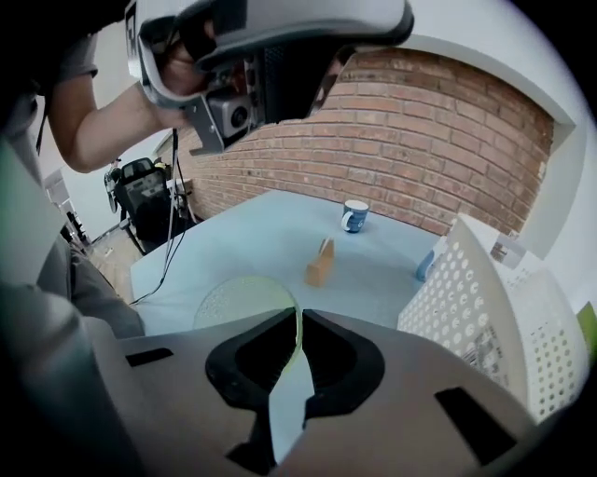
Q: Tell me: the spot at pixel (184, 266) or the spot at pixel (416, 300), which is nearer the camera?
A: The spot at pixel (416, 300) is closer to the camera.
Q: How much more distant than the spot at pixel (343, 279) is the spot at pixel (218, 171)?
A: 79.4 centimetres behind.
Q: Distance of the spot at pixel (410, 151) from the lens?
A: The depth is 38.2 centimetres.
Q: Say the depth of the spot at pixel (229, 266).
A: The spot at pixel (229, 266) sits about 33.8 centimetres away.
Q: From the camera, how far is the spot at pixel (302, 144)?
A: Roughly 60.4 centimetres.
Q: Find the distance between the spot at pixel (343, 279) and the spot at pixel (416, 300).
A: Around 15.8 centimetres.
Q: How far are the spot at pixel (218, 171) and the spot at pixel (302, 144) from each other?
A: 91.7 centimetres or so.
